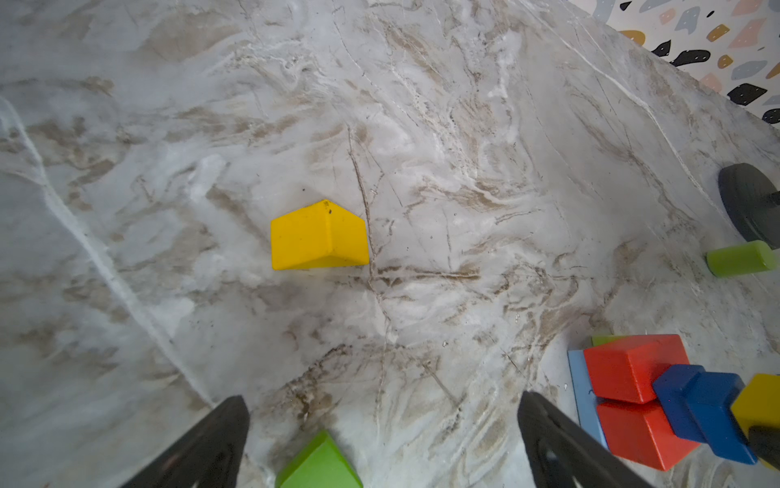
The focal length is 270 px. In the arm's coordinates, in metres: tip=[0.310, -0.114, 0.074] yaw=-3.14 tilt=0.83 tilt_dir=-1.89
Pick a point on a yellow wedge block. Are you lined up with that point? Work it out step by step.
Yellow wedge block: at (318, 236)
Spot straight below the gripper: (344, 391)
Offset right in the image ≈ -0.023 m
Offset up in the image ≈ 0.074 m
Image right, in the arm's axes = (cos(yaw), sin(yaw)) = (cos(-3.14), sin(-3.14)) = (-1.000, -0.002)
Image up, in the arm's axes = (-sin(yaw), cos(yaw)) = (0.002, -1.000)
Move = offset right * image right + offset up * image up = -0.023 * (-1.000, -0.002) + 0.074 * (0.002, -1.000) = (0.023, -0.074) m
New position = tip + move = (0.310, -0.114) + (0.023, -0.074) = (0.333, -0.188) m
Distance to move = sqrt(0.023^2 + (-0.074)^2) = 0.077 m
Lined up (within 0.02 m)? 0.077 >= 0.02, so no
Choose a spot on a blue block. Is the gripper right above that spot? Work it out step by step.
Blue block: at (675, 382)
Spot straight below the gripper: (344, 391)
Offset right in the image ≈ 0.190 m
Offset up in the image ≈ 0.002 m
Image right, in the arm's axes = (cos(yaw), sin(yaw)) = (cos(-3.14), sin(-3.14)) = (-1.000, -0.002)
Image up, in the arm's axes = (-sin(yaw), cos(yaw)) = (0.002, -1.000)
Move = offset right * image right + offset up * image up = 0.190 * (-1.000, -0.002) + 0.002 * (0.002, -1.000) = (-0.190, -0.002) m
New position = tip + move = (0.310, -0.114) + (-0.190, -0.002) = (0.120, -0.116) m
Distance to move = sqrt((-0.190)^2 + (-0.002)^2) = 0.190 m
Lined up (within 0.02 m)? 0.190 >= 0.02, so no
